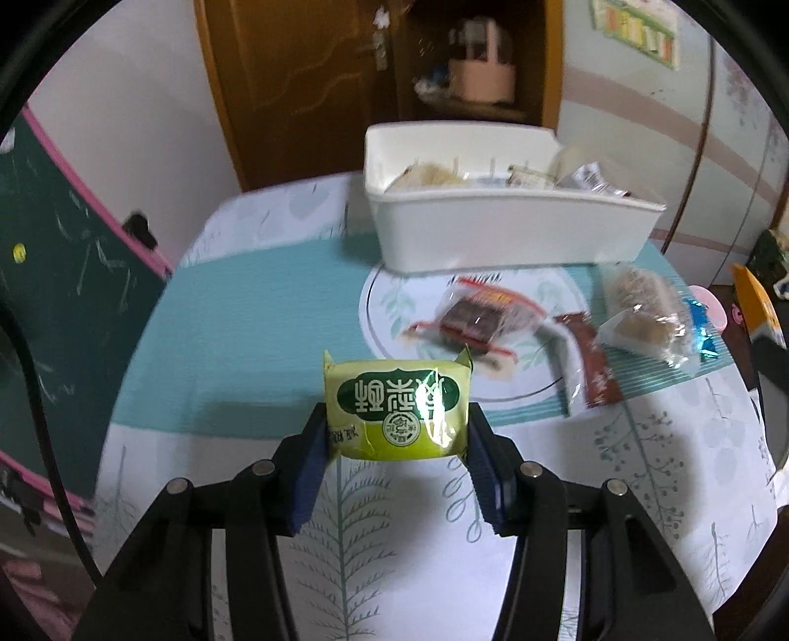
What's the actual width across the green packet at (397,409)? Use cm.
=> 3.4 centimetres
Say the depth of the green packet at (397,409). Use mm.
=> 99 millimetres
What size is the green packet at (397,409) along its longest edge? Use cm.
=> 5.0 centimetres
